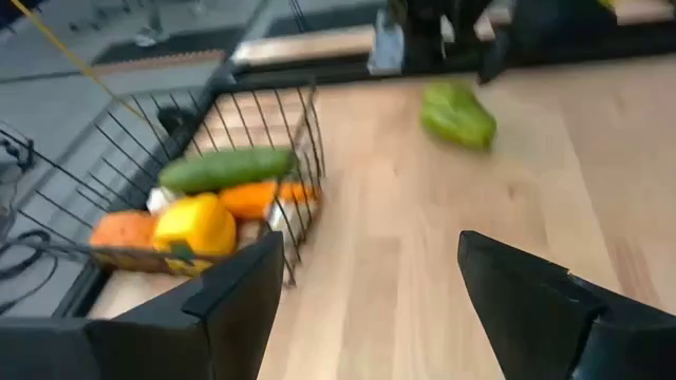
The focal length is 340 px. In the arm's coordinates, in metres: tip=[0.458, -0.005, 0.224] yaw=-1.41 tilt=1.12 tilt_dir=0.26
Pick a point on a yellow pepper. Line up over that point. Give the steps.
Yellow pepper: at (195, 228)
Where the gripper would land: below the picture
Offset right in the picture: about -0.188 m
Offset up in the picture: about 0.149 m
Picture right, in the arm's axes = (cos(yaw), sin(yaw)) = (cos(-1.41), sin(-1.41)) = (0.160, -0.987)
Picture up, in the arm's axes = (-sin(yaw), cos(yaw)) = (0.987, 0.160)
Move = offset right * picture right + offset up * picture up = -0.188 * (0.160, -0.987) + 0.149 * (0.987, 0.160) = (0.117, 0.209) m
Goal = tip + move = (0.458, -0.005) + (0.117, 0.209) = (0.575, 0.204) m
Distance to move = sqrt(0.117^2 + 0.209^2) = 0.240 m
Lined up before moving (within 0.02 m)? 0.240 >= 0.02, so no
